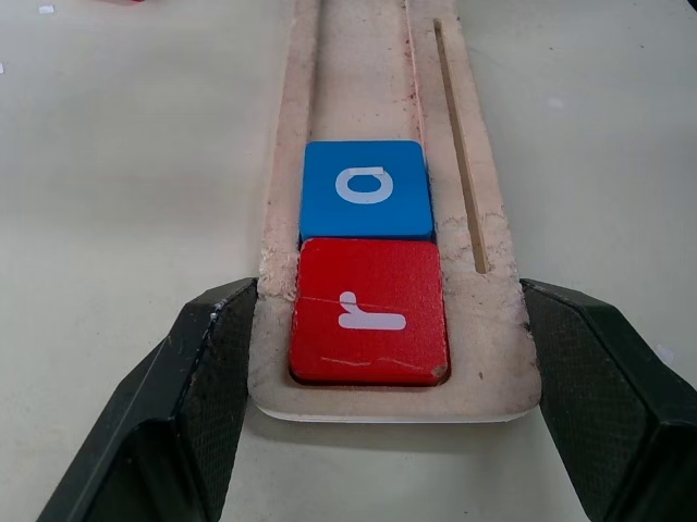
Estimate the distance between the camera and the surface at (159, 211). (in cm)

Maybe 11.3 cm.

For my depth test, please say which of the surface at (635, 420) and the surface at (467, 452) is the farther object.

I'd go with the surface at (467, 452).

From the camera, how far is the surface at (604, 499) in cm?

It's about 6.7 cm away.

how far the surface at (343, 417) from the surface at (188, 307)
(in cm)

It comes to 3.6 cm.

